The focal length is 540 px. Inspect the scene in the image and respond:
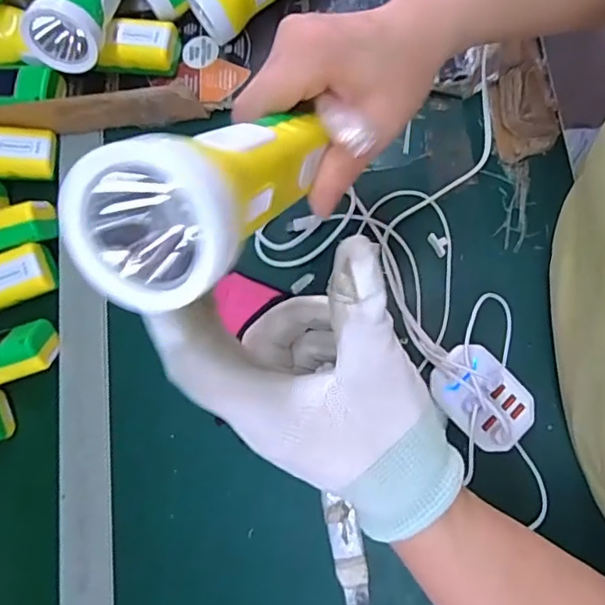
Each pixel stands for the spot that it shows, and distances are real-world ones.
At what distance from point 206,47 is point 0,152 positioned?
193 mm

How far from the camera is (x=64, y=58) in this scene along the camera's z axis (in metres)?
0.432

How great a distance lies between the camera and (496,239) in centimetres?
42.1

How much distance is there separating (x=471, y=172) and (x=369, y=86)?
193mm

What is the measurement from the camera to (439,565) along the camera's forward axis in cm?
23.8

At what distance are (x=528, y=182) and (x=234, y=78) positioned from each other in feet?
0.872

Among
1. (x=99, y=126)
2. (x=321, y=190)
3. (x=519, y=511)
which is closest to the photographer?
(x=321, y=190)

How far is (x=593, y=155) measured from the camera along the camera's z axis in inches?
11.38

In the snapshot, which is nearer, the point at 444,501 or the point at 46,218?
the point at 444,501

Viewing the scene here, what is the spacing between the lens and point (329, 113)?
270mm

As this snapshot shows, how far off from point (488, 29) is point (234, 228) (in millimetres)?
233

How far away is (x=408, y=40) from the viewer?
0.920 feet

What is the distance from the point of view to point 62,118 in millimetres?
481

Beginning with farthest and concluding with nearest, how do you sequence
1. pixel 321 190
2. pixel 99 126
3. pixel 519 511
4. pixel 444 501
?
pixel 99 126
pixel 519 511
pixel 321 190
pixel 444 501

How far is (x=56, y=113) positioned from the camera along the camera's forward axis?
474 mm

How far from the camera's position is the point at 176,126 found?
48.5 cm

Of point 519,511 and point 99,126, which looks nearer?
point 519,511

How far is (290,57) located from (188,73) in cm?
25.5

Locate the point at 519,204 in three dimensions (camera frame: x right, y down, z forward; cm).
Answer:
(17.8, -8.1, 42.1)

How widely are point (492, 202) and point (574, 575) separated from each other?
27.0 centimetres

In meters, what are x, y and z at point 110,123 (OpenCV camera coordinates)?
(-0.164, -0.159, 0.486)

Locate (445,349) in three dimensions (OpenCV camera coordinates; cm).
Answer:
(10.8, 3.3, 39.9)
